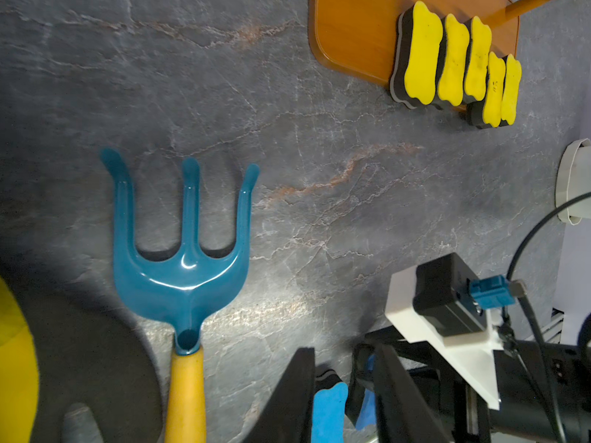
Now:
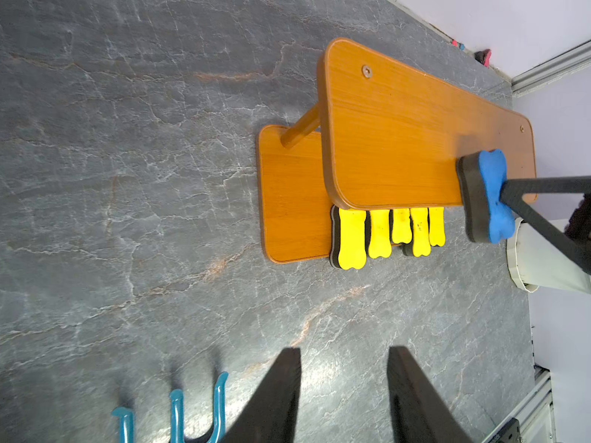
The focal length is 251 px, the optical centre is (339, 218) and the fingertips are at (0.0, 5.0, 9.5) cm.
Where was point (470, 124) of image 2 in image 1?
out of view
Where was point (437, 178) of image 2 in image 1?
out of view
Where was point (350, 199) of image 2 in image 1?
out of view
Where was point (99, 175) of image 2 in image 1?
out of view
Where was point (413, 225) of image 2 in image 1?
[488, 80]
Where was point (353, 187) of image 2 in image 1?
out of view
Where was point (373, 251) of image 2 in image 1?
[443, 89]
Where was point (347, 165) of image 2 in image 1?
out of view
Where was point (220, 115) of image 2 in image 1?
out of view
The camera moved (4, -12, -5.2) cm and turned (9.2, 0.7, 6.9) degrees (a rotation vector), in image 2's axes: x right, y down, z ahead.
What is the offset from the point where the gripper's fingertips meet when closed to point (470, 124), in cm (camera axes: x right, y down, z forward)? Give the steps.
Match in image 1: out of view, so can't triangulate
Depth by eye: about 22.1 cm
Right of the camera: about 11.6 cm
Down from the camera: about -7.9 cm
From the fingertips = (right, down, depth) - fingertips = (11.6, -7.9, 22.1) - (0.0, 5.0, 9.5) = (11.6, -12.9, 12.6) cm
Between the fingers? no
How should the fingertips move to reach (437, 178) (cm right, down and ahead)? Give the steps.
Match in image 1: out of view, so can't triangulate
Depth by eye: about 18.9 cm
Right of the camera: about 7.4 cm
Down from the camera: about -2.8 cm
From the fingertips = (right, down, depth) - fingertips = (7.4, -2.8, 18.9) - (0.0, 5.0, 9.5) = (7.4, -7.8, 9.4) cm
Between the fingers? no
